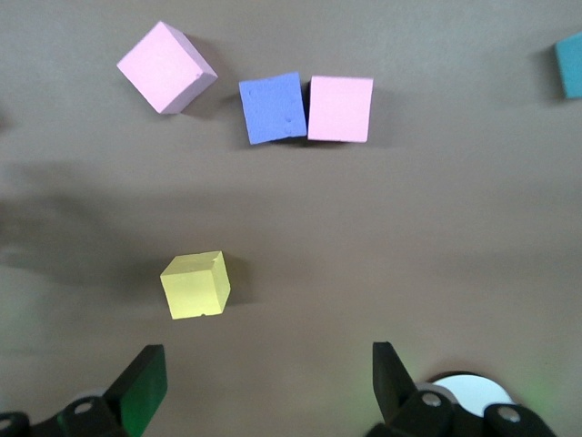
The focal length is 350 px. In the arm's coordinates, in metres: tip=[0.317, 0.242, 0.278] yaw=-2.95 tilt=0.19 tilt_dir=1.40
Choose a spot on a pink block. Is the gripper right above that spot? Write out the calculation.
Pink block: pixel (165, 66)
Where the gripper would land: (297, 202)
Gap right in the picture ≈ -0.125 m
Gap up in the picture ≈ 0.150 m
Picture right, in the arm's axes = (cos(yaw), sin(yaw)) = (cos(-2.95), sin(-2.95)) = (-0.982, -0.190)
Picture up, in the arm's axes = (-sin(yaw), cos(yaw)) = (0.190, -0.982)
Move = gap right · picture right + gap up · picture up = -0.125 · (-0.982, -0.190) + 0.150 · (0.190, -0.982) = (0.151, -0.124) m
New position = tip + move = (0.317, 0.242) + (0.151, -0.124) = (0.468, 0.118) m
Length of the move = √(0.151² + (-0.124)²) = 0.195 m
Lined up (within 0.02 m)? 0.195 ≥ 0.02, so no
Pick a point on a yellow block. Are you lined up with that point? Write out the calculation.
Yellow block: pixel (195, 279)
Where the gripper would land: (297, 202)
Gap right in the picture ≈ -0.116 m
Gap up in the picture ≈ -0.076 m
Picture right, in the arm's axes = (cos(yaw), sin(yaw)) = (cos(-2.95), sin(-2.95)) = (-0.982, -0.190)
Picture up, in the arm's axes = (-sin(yaw), cos(yaw)) = (0.190, -0.982)
Move = gap right · picture right + gap up · picture up = -0.116 · (-0.982, -0.190) + (-0.076) · (0.190, -0.982) = (0.099, 0.097) m
New position = tip + move = (0.317, 0.242) + (0.099, 0.097) = (0.416, 0.339) m
Length of the move = √(0.099² + 0.097²) = 0.139 m
Lined up (within 0.02 m)? 0.139 ≥ 0.02, so no
